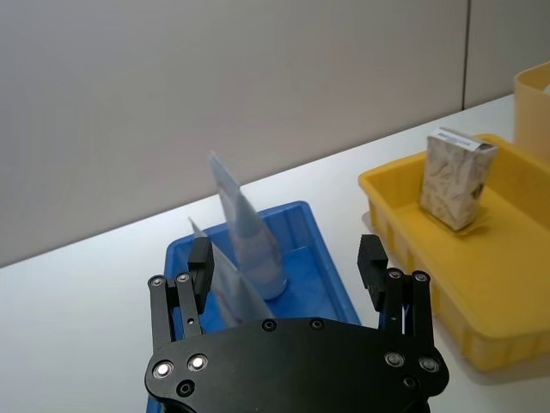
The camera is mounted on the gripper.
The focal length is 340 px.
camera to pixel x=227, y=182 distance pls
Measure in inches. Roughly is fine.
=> Roughly 12 inches
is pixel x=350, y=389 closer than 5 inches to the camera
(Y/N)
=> Y
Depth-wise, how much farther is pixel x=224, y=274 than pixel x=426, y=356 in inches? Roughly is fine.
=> Roughly 4 inches
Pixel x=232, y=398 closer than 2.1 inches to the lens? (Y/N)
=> N
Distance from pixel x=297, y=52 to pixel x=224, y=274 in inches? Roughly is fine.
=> Roughly 15 inches
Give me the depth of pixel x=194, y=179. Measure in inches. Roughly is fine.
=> Roughly 22 inches
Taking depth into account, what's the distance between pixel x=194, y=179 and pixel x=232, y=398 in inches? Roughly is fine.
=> Roughly 19 inches
